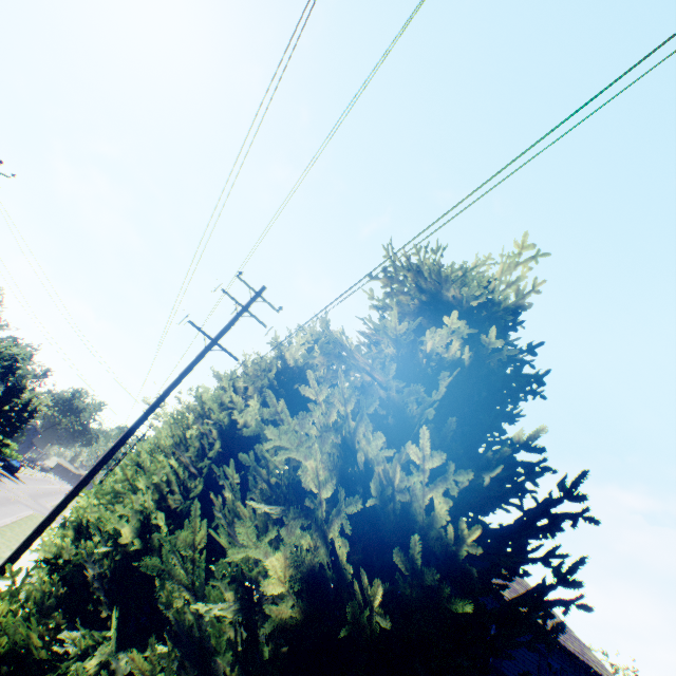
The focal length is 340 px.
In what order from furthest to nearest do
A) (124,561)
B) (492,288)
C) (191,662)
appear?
(124,561), (492,288), (191,662)

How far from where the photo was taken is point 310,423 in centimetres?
459

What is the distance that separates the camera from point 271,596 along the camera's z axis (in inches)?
91.0

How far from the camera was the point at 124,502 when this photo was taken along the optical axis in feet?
22.1

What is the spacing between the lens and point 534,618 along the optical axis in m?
2.64

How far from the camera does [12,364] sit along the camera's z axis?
157ft

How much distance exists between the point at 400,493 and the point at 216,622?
203cm

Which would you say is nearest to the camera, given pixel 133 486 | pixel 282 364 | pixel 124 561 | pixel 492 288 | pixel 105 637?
pixel 492 288

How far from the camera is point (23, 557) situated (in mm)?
17250

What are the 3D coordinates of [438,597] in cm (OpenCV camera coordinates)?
(52, 134, 175)

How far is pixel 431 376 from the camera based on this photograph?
351cm

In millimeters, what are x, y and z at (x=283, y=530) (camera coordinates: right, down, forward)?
(-332, 1177, 2064)

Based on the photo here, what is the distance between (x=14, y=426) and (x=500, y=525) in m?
77.0

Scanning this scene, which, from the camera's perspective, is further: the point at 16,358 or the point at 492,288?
the point at 16,358

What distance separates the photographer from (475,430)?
337cm

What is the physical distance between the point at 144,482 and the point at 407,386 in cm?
649

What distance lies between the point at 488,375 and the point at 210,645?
123 inches

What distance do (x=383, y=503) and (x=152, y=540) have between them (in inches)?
219

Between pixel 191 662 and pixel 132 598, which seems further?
pixel 132 598

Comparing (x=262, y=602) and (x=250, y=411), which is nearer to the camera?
(x=262, y=602)

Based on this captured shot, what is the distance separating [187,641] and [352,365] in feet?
8.65

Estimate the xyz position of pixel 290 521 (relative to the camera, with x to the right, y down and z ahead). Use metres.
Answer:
(-0.29, 1.13, 2.09)

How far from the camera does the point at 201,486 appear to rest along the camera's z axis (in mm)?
6297
